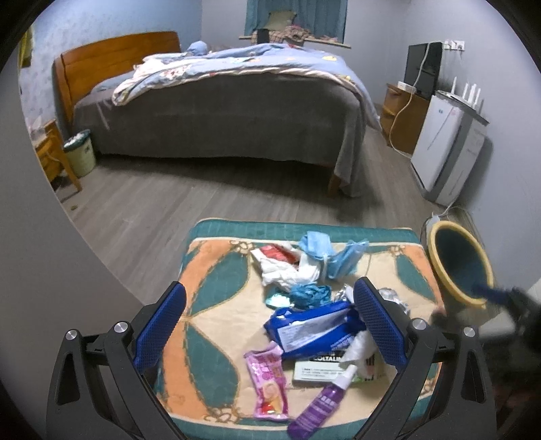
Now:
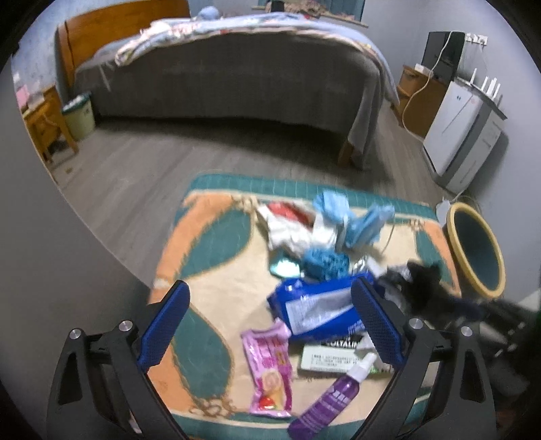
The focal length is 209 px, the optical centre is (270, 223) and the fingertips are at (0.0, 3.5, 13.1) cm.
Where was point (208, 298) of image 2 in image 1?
[216, 327]
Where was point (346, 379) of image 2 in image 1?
[331, 386]
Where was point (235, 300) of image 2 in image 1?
[238, 328]
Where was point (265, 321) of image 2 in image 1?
[263, 343]
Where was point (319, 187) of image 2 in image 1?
[304, 228]
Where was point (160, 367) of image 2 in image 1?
[178, 383]
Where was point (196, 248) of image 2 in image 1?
[203, 288]
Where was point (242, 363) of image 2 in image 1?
[246, 377]
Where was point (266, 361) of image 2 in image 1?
[265, 375]
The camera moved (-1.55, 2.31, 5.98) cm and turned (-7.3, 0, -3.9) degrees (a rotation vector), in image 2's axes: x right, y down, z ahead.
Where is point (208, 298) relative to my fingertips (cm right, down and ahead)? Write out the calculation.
Same point in image 1: (216, 327)
Lens distortion: too large to triangulate
Depth ~ 24.1 cm
Right of the camera ~ -7.8 cm
Down from the camera ~ 9.3 cm
From the fingertips = (right, down, depth) - fingertips = (-7.8, 9.3, 24.1) - (0.0, 3.5, 13.1) = (-7.8, 5.8, 11.0) cm
If I closed now, would that point be between the fingertips? no
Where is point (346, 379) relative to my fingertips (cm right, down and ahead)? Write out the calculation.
Same point in image 1: (331, 386)
Lens distortion: too large to triangulate
Depth ~ 16.7 cm
Right of the camera ~ 8.1 cm
Down from the camera ~ 16.7 cm
From the fingertips = (right, down, depth) - fingertips = (8.1, 16.7, 16.7) - (0.0, 3.5, 13.1) = (8.1, 13.2, 3.6) cm
If I closed now, would that point be between the fingertips? no
